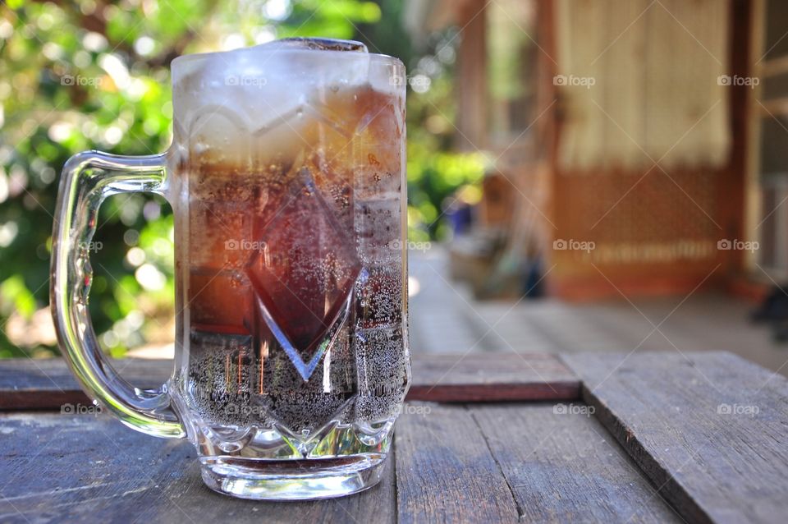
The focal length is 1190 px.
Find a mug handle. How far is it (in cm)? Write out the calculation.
Location: (79, 277)
Edges: (86, 151), (123, 422)
Apparent span = √((123 − 86)² + (422 − 151)²) = 274 px
Real span ≈ 9.3 cm
Distance from the camera = focal length × real span / apparent span = 1190 × 9.3 / 274 = 40.4 cm
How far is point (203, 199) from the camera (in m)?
0.404
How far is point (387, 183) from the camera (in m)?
0.415
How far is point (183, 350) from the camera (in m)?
0.412
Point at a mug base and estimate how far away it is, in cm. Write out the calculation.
Location: (292, 476)
Edges: (203, 478), (381, 475)
Apparent span = √((381 − 203)² + (478 − 475)²) = 178 px
Real span ≈ 5.9 cm
Distance from the camera = focal length × real span / apparent span = 1190 × 5.9 / 178 = 39.4 cm
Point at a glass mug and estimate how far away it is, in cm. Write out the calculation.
Location: (264, 268)
Edges: (258, 495), (274, 42)
Apparent span = √((274 − 258)² + (495 − 42)²) = 453 px
Real span ≈ 15.3 cm
Distance from the camera = focal length × real span / apparent span = 1190 × 15.3 / 453 = 40.2 cm
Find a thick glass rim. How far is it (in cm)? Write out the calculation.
Location: (286, 52)
Edges: (173, 58), (401, 62)
Apparent span = √((401 − 173)² + (62 − 58)²) = 228 px
Real span ≈ 7.9 cm
Distance from the camera = focal length × real span / apparent span = 1190 × 7.9 / 228 = 41.2 cm
